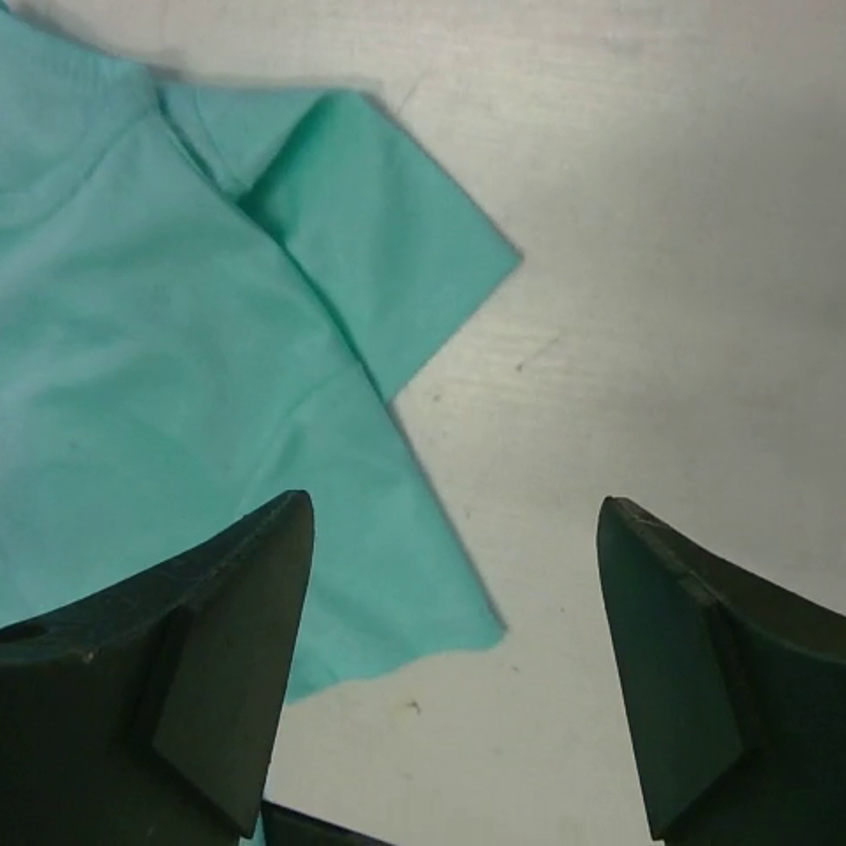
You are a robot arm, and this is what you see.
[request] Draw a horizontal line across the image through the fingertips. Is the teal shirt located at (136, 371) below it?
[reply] no
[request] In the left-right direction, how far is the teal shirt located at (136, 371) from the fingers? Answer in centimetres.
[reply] 14.4 centimetres to the left
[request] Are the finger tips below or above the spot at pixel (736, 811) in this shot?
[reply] above
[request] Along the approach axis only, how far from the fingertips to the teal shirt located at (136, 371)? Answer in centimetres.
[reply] roughly 13.4 centimetres
